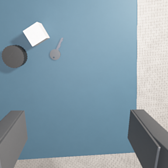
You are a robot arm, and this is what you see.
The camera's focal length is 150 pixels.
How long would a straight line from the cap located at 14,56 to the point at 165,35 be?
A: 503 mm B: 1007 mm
B: 1007 mm
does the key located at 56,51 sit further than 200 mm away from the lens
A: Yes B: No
A: Yes
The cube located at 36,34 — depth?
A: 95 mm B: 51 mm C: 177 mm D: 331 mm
D: 331 mm
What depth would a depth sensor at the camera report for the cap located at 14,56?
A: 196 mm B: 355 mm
B: 355 mm
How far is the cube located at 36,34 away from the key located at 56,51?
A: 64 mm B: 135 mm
A: 64 mm
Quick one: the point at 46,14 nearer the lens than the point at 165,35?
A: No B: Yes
B: Yes
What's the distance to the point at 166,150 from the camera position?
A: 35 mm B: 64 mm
B: 64 mm
